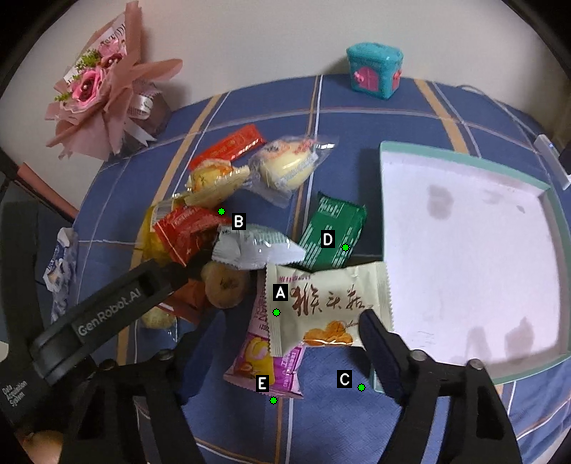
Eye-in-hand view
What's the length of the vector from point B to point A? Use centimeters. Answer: 13.6
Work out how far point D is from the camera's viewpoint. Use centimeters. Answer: 17.0
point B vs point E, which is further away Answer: point B
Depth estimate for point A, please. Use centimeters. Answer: 14.2
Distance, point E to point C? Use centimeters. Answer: 7.6
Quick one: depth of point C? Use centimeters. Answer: 14.7
